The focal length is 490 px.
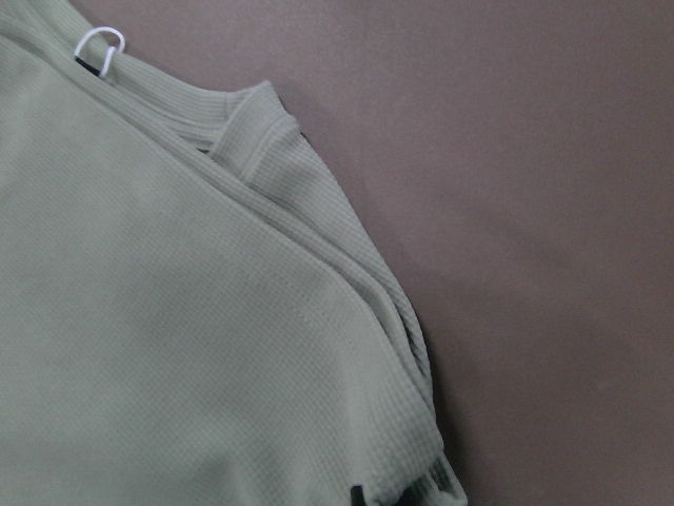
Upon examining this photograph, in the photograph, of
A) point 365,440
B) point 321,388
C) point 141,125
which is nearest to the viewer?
point 365,440

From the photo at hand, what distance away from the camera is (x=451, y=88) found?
18.8 centimetres

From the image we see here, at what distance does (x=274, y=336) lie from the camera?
194mm

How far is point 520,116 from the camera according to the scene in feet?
0.59

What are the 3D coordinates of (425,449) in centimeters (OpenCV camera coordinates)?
(2.8, 6.3, 15.5)

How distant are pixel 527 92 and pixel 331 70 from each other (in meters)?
0.08

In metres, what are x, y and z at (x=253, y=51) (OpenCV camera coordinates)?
(-0.037, -0.087, 0.211)

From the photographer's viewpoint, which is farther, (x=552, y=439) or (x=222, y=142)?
(x=222, y=142)

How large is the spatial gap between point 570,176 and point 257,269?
0.12 meters

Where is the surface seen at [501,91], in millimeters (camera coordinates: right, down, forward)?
(62, -60, 183)

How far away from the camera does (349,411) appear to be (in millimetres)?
175

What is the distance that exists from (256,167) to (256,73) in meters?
0.04

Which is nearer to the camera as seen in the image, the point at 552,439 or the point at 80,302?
the point at 552,439

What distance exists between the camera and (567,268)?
17.3cm

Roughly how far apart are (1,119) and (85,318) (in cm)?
11.0

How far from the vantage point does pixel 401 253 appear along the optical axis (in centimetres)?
18.8

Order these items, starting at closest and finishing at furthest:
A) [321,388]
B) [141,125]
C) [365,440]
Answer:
[365,440] → [321,388] → [141,125]

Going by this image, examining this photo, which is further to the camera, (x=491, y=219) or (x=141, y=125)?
(x=141, y=125)

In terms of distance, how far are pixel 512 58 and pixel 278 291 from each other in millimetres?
127

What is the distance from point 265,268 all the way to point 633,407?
0.14 meters

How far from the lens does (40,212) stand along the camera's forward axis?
0.23m

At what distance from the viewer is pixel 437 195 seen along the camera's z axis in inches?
7.33

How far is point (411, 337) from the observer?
0.18 m
